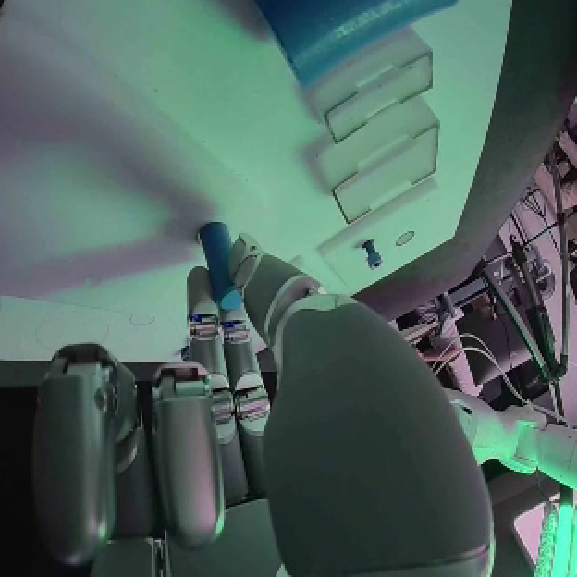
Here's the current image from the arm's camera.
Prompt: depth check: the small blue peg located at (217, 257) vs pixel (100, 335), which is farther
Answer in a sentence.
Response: It would be pixel (100, 335).

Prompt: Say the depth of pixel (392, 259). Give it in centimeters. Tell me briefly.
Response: Depth: 29.3 cm.

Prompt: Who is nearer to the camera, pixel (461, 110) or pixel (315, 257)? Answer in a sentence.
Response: Pixel (461, 110) is closer to the camera.

